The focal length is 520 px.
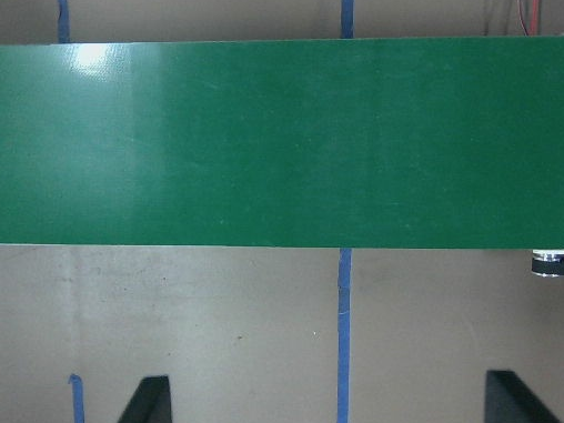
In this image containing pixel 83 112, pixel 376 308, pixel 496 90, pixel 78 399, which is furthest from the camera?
pixel 78 399

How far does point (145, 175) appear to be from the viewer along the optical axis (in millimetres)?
382

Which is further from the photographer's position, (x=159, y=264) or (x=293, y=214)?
(x=159, y=264)

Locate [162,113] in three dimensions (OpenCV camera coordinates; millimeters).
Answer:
(-87, -71, 375)

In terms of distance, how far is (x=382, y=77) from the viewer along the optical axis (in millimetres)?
358

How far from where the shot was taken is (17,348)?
1.598 ft

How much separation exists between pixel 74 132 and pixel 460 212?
11.27 inches

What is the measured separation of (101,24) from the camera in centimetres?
43.8

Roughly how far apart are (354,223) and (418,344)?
155 millimetres

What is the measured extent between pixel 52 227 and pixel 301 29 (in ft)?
0.828

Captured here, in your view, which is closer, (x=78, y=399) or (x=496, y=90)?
(x=496, y=90)

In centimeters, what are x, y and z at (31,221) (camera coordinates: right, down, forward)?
(-18.9, 0.7, 39.2)

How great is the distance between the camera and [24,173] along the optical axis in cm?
38.8

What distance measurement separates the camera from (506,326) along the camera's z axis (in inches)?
17.78

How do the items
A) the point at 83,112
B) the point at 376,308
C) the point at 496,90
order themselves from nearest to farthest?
1. the point at 496,90
2. the point at 83,112
3. the point at 376,308

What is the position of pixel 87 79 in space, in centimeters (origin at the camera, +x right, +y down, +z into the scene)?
(-14.2, -9.6, 37.5)

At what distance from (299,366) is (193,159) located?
0.711 ft

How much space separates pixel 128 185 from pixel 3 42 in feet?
0.625

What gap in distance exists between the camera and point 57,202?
0.389m

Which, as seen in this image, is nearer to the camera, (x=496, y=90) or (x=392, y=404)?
(x=496, y=90)

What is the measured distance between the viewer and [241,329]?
0.469 m

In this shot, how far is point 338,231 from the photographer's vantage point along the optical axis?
37.5 cm

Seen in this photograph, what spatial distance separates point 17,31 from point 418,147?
0.352 m
